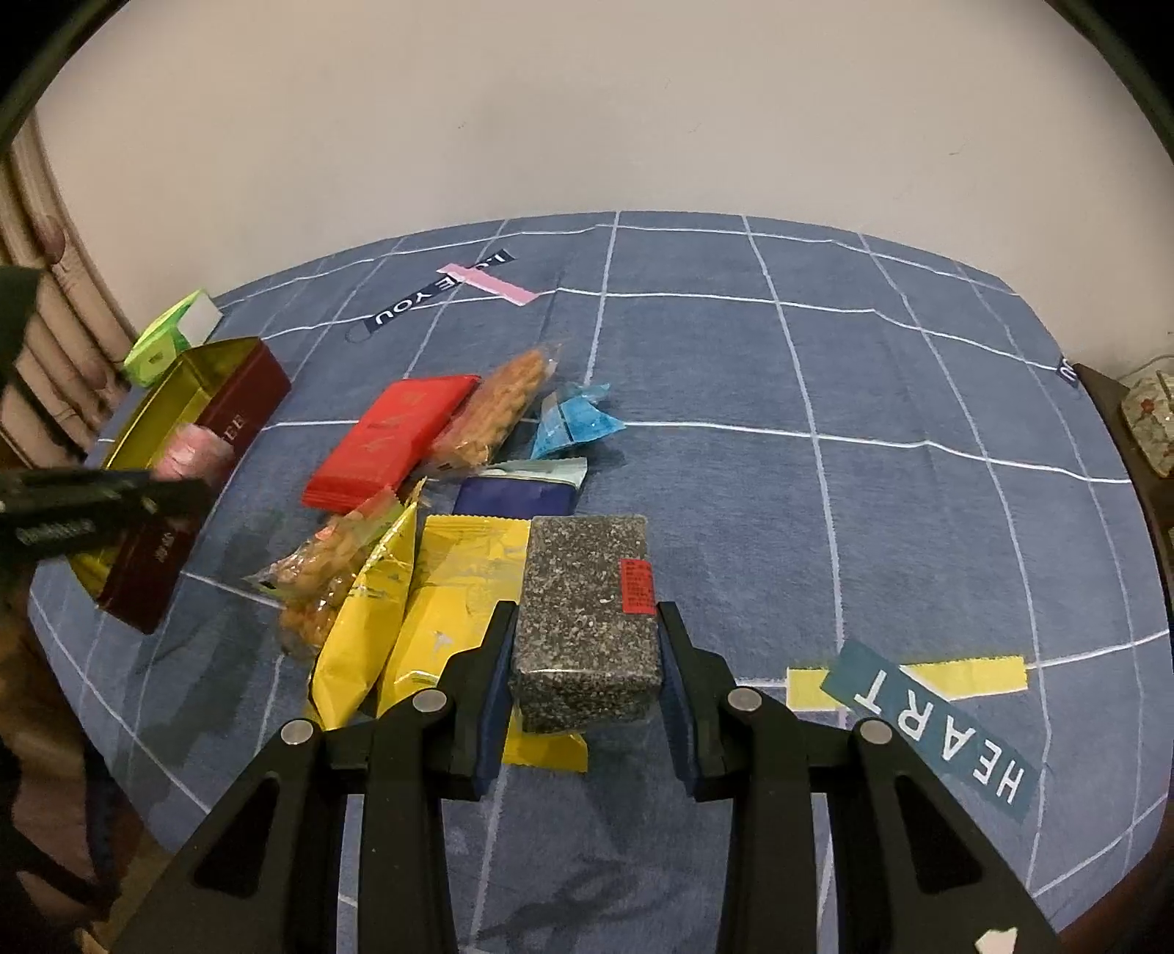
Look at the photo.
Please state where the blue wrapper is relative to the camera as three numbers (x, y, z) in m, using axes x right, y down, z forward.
(-0.004, -0.034, 0.202)
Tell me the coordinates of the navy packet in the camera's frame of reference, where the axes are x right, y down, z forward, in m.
(-0.031, -0.001, 0.196)
